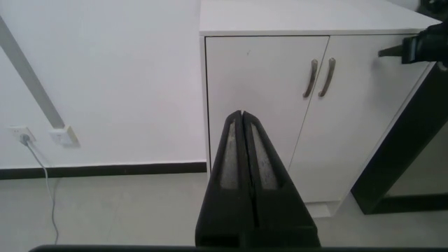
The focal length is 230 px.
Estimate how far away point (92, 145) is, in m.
0.825
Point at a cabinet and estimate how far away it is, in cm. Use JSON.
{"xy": [266, 98], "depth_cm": 44.3}
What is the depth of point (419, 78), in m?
0.441
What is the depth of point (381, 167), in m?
0.711
